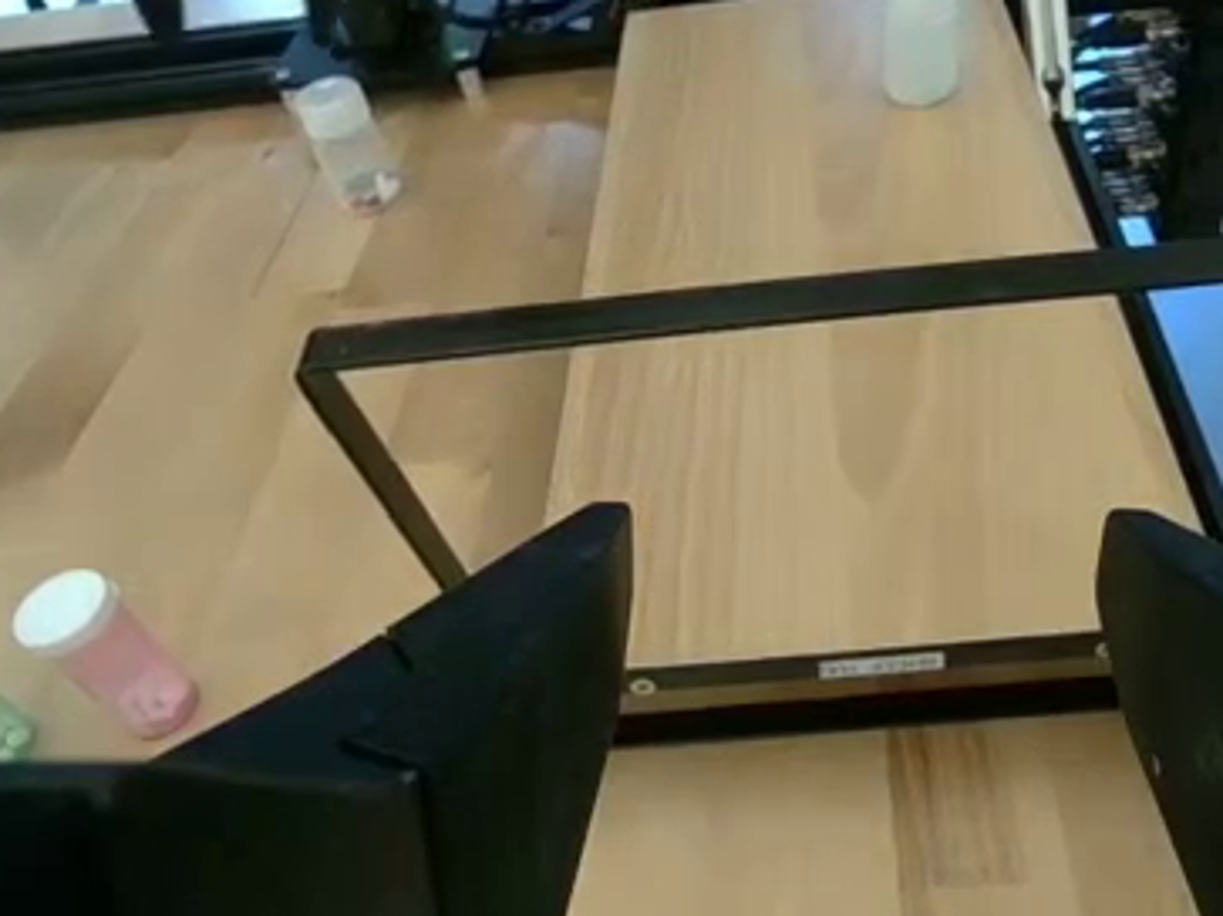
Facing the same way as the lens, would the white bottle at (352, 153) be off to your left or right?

left

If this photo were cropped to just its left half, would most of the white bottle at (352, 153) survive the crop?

yes

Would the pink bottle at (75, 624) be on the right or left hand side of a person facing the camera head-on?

right

